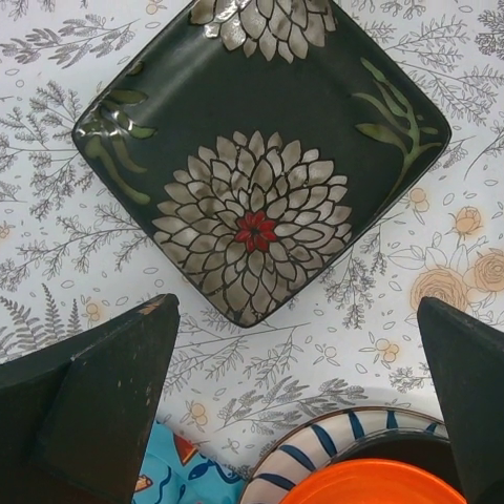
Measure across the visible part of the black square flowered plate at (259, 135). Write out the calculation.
True size ≈ 19.3 cm
Edges: (152, 238), (364, 34)
Size in pixels = √((364 - 152)² + (238 - 34)²) = 294 px
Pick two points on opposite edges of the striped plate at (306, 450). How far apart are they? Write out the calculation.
True size ≈ 12.1 cm
Edges: (251, 479), (417, 413)
Size in pixels = √((417 - 251)² + (479 - 413)²) = 179 px
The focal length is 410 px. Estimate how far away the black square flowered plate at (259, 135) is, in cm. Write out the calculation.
Depth = focal length × true size / size in pixels = 410 × 19.3 / 294 = 26.9 cm
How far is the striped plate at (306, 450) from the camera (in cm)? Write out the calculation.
Depth = focal length × true size / size in pixels = 410 × 12.1 / 179 = 27.7 cm
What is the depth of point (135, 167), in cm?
28.9
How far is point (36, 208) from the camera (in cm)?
31.2
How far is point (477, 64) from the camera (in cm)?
28.5
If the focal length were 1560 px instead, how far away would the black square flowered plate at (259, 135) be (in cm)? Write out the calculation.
Depth = focal length × true size / size in pixels = 1560 × 19.3 / 294 = 102.4 cm
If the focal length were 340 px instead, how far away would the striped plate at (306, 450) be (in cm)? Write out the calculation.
Depth = focal length × true size / size in pixels = 340 × 12.1 / 179 = 23.0 cm
